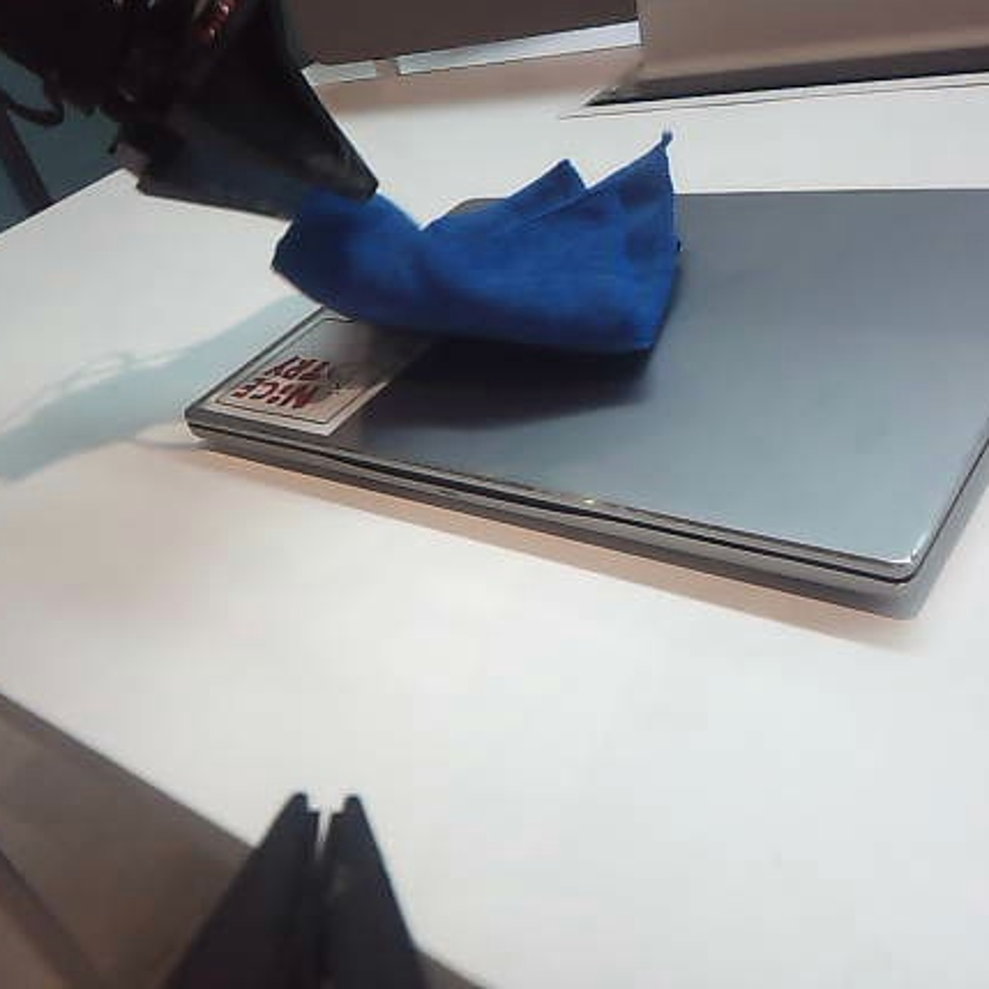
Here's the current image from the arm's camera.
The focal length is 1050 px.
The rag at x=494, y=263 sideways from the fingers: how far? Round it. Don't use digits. right: three centimetres
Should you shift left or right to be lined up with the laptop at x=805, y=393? right
